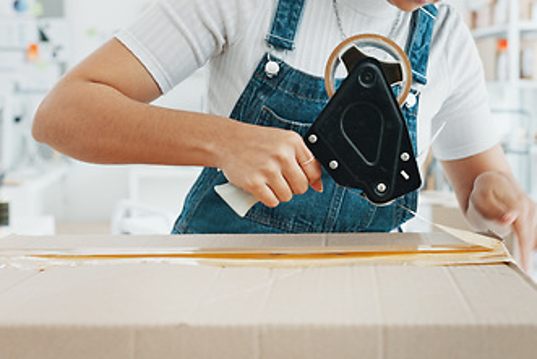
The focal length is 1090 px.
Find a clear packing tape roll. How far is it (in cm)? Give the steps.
Location: (373, 44)
Endpoints: (328, 59), (409, 64)
Span in the image = sqrt((409 - 328)^2 + (64 - 59)^2) = 81 px
True span: about 8.2 cm
Depth = focal length * true span / span in the image = 1090 * 8.2 / 81 = 110.3 cm
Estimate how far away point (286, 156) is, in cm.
104.5
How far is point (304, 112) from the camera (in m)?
1.32
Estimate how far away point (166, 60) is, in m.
1.24
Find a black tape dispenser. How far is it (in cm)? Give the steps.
Location: (360, 125)
Endpoints: (244, 215), (399, 47)
Span in the image = sqrt((399 - 244)^2 + (215 - 47)^2) = 229 px
True span: about 21.9 cm
Depth = focal length * true span / span in the image = 1090 * 21.9 / 229 = 104.2 cm
